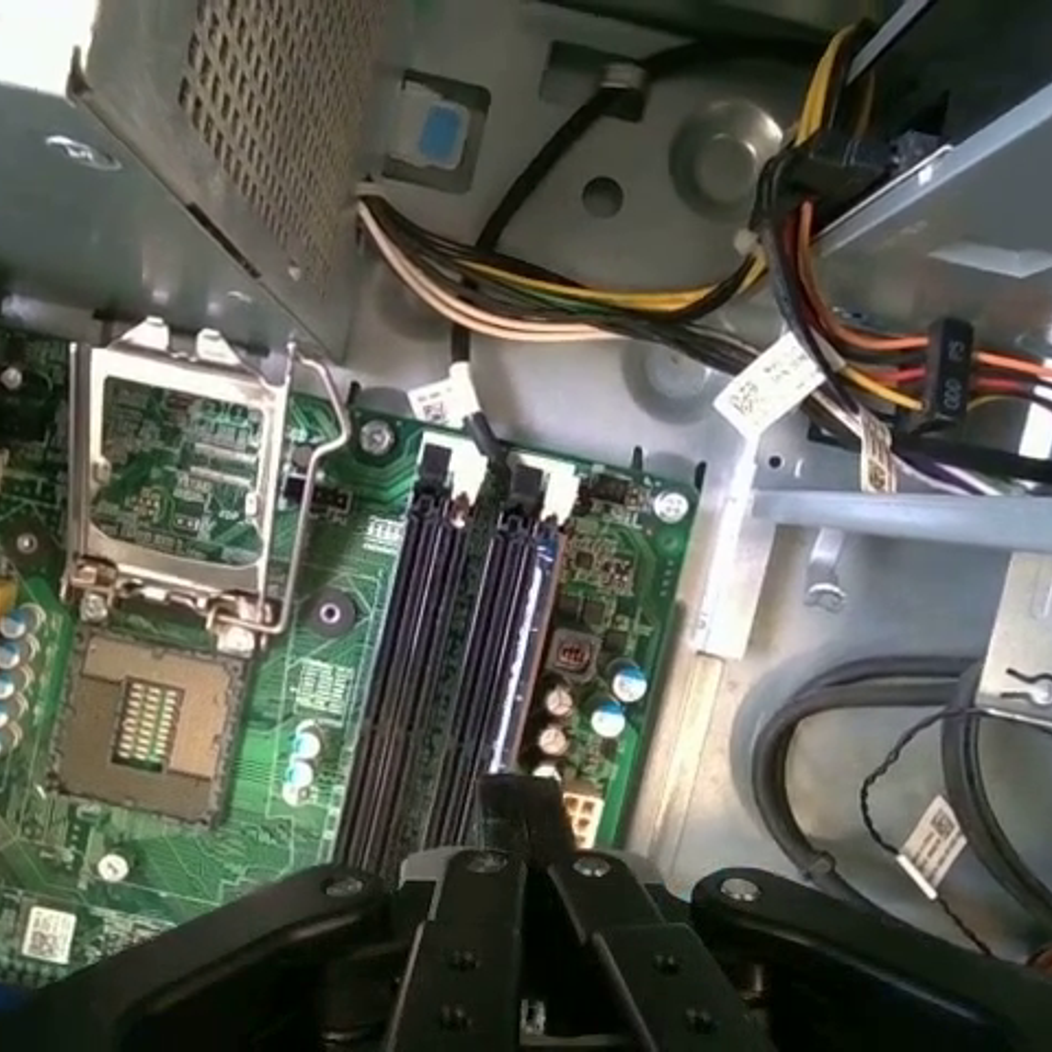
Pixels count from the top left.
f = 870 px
The depth of the open processor socket is 0.211 m.
To grasp the open processor socket, the gripper must open about 0.041 m.
In terms of distance to the camera, between the power supply box and the ram the larger belongs to the ram.
